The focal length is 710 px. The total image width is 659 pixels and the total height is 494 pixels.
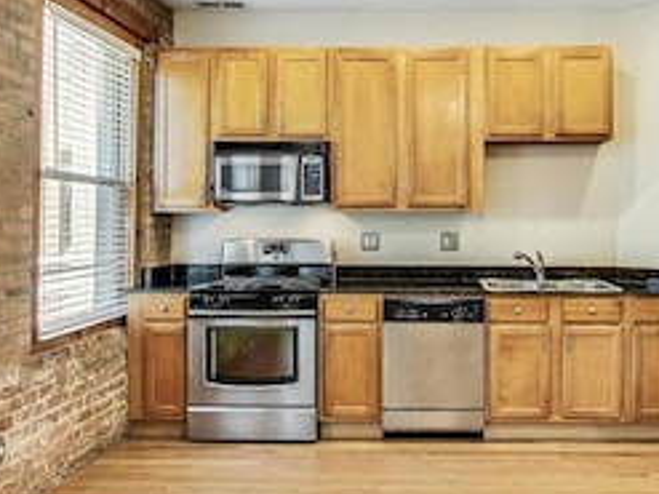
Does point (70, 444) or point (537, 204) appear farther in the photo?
point (537, 204)

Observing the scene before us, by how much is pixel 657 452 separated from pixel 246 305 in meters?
2.52

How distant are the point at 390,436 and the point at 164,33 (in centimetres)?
297

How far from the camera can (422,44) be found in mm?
4716

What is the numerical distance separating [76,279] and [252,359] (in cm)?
105

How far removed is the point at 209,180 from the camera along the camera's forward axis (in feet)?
15.5

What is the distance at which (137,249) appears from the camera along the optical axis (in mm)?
4615

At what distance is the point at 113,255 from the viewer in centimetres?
443

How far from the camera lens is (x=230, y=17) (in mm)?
4949

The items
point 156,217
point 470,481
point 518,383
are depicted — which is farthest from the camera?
point 156,217

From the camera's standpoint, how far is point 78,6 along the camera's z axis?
380 centimetres

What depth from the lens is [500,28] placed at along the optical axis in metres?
4.65

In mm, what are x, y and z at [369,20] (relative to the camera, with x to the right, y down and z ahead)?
(302, -1506, 4784)

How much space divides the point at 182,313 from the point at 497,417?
198 cm

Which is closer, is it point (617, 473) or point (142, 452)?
point (617, 473)

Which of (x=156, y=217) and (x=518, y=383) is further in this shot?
(x=156, y=217)

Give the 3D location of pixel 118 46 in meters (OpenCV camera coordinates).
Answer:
(-1.18, -1.15, 4.36)

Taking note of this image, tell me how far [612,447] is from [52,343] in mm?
3018

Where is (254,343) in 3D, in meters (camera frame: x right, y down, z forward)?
(-0.41, 0.57, 4.27)

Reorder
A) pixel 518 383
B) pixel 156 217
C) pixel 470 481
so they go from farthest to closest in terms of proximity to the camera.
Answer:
pixel 156 217 > pixel 518 383 > pixel 470 481

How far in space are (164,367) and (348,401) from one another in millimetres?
1116

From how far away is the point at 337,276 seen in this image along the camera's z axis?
4.83 metres

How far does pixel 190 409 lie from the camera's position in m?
4.31
